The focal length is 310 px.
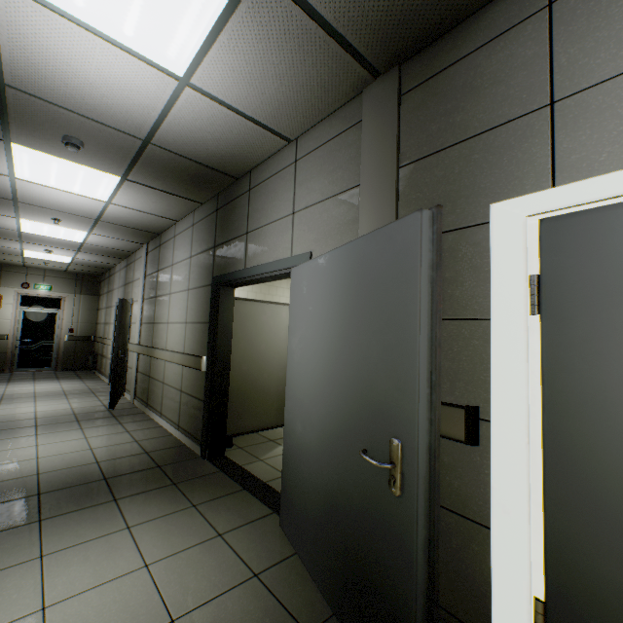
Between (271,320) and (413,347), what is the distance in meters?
3.32

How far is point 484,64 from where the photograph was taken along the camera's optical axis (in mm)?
1650

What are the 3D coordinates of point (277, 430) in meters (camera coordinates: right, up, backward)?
(-0.53, -1.87, -4.89)

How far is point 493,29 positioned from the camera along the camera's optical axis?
5.35 feet

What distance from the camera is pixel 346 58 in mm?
2006

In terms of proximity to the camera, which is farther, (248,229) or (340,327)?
(248,229)

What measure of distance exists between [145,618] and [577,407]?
7.60 ft

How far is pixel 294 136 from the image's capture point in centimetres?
281

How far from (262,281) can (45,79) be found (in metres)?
2.25

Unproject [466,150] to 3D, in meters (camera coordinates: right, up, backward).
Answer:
(0.84, 0.87, -1.68)

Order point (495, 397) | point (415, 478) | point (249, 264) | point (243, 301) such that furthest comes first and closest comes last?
point (243, 301) → point (249, 264) → point (495, 397) → point (415, 478)

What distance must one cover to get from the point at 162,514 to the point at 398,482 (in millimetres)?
2238

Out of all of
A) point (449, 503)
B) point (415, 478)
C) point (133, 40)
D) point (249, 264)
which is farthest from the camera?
point (249, 264)

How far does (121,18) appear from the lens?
1807 mm

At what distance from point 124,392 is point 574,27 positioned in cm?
823

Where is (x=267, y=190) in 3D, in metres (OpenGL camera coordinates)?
(-0.45, 1.24, -3.18)

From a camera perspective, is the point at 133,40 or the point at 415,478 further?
the point at 133,40

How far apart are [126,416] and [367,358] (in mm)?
5367

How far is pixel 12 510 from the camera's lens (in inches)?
99.0

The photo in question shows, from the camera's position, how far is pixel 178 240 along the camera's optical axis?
5.10 metres

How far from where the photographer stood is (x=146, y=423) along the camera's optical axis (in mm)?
4957

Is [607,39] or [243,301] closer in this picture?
[607,39]

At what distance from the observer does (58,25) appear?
6.12ft
